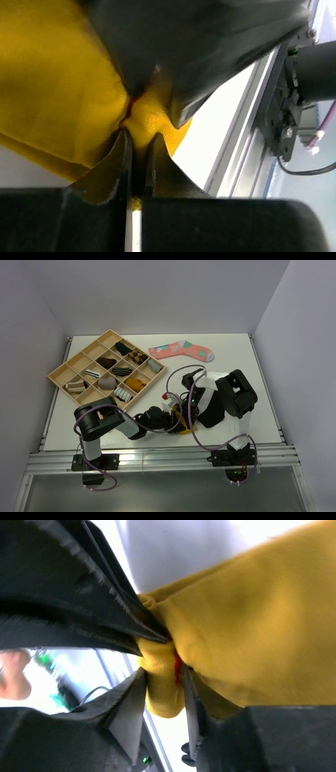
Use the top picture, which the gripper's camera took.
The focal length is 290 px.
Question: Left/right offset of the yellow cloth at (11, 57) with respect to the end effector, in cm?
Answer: 5 to the left

